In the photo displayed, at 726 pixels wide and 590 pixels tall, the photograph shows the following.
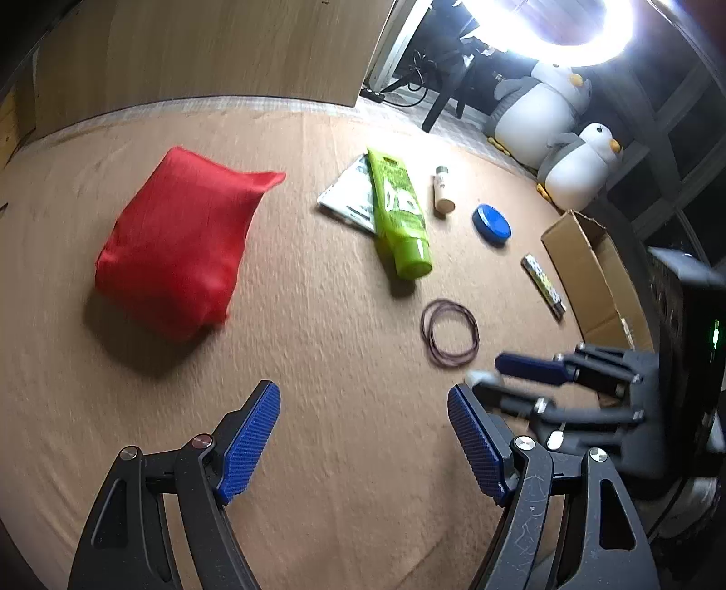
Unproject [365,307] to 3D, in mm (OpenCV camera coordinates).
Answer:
(1, 0, 202)

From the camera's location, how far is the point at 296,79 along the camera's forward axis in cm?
28.9

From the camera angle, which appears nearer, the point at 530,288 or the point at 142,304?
the point at 142,304

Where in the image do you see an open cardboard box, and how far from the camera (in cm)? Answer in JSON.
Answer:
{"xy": [590, 272], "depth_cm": 27.6}

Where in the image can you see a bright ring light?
(580, 28)

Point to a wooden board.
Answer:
(205,51)

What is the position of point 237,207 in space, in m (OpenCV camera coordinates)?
(-0.073, -0.059, 0.144)

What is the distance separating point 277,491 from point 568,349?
1.101 ft

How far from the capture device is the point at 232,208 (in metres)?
0.142

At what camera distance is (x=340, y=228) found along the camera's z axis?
226 millimetres

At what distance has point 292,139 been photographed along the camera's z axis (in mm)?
262

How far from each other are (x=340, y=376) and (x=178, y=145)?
285 mm

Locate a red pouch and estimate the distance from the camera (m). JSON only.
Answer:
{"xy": [182, 245], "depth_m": 0.126}

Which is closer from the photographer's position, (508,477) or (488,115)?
(508,477)

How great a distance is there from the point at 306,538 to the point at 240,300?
0.519 ft

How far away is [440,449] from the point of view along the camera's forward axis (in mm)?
174

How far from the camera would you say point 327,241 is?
0.216 m

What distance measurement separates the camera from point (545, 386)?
230 millimetres

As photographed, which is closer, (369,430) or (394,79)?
(369,430)

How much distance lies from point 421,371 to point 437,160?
29.2cm

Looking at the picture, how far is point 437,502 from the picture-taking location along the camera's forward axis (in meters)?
0.155
